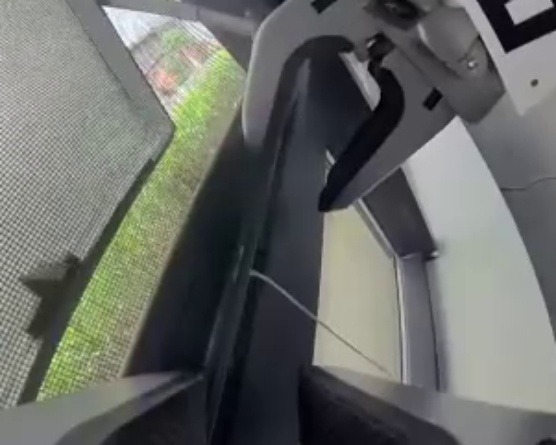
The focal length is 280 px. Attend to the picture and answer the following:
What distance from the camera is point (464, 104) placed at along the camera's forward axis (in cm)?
12.6

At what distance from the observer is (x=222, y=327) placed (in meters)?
0.11

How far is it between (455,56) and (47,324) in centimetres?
44.8

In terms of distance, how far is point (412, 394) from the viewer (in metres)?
0.06

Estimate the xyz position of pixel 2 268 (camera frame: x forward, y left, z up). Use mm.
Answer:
(245, 333, -54)

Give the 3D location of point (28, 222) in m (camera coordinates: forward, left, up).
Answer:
(0.287, 0.326, 0.003)

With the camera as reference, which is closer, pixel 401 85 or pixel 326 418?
pixel 326 418

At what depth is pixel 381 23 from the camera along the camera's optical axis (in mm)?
112

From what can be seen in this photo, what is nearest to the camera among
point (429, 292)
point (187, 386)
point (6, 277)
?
point (187, 386)

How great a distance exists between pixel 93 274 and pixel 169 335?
350 mm

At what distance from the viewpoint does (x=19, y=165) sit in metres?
0.28

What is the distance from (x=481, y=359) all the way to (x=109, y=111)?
0.98 meters

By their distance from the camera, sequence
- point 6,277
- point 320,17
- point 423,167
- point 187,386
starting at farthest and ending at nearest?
point 423,167, point 6,277, point 320,17, point 187,386

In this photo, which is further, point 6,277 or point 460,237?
point 460,237

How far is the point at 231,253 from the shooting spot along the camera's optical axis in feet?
0.41

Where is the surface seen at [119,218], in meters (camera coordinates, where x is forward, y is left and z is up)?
(0.399, 0.250, 0.007)

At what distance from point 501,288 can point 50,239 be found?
97.3 centimetres

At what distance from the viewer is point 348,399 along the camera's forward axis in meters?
0.07

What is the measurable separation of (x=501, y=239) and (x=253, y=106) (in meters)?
0.87

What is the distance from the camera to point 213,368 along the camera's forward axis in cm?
10.2

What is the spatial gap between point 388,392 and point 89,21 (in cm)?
61.6

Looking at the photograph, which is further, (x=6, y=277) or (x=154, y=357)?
(x=6, y=277)

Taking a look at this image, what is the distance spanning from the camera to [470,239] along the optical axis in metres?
0.76
